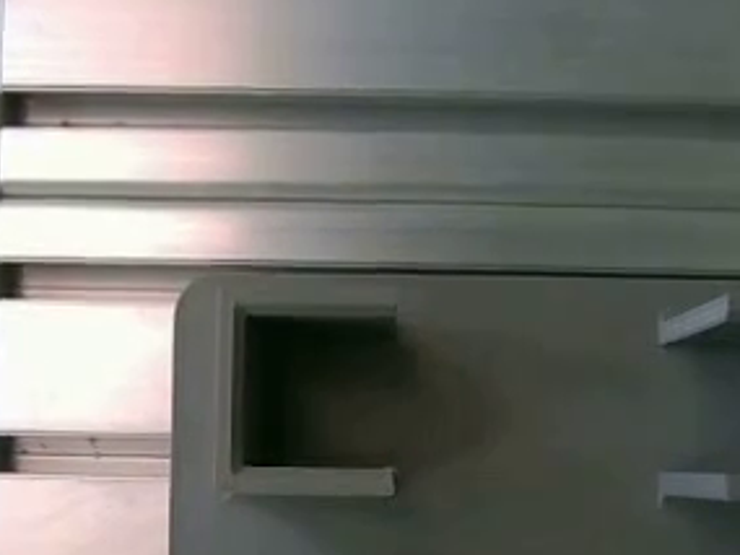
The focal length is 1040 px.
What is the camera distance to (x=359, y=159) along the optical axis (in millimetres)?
244

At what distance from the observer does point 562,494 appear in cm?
22.5

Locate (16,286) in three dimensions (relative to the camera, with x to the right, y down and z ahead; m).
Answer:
(-0.083, 0.002, 0.240)

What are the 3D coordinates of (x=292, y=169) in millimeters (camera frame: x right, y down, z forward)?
(-18, -24, 243)

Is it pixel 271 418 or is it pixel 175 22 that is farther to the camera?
pixel 175 22

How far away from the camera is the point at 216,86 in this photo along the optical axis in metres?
0.244

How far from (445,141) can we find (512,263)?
32mm

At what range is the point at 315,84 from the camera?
0.245 metres

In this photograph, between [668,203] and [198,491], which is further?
[668,203]

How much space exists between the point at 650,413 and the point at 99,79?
0.147 metres

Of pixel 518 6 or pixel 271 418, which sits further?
pixel 518 6

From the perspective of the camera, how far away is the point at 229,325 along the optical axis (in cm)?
18.9

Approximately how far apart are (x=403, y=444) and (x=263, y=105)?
0.280 feet

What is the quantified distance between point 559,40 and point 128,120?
0.333 feet

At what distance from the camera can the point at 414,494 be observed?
0.733 feet

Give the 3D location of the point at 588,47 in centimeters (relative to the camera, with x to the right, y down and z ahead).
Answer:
(5.0, -5.2, 24.8)

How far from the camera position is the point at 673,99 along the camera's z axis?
0.809 ft

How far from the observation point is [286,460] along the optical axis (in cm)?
22.4

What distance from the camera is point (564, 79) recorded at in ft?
0.810

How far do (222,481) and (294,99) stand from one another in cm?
9.9

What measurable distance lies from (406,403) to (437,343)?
0.59 inches
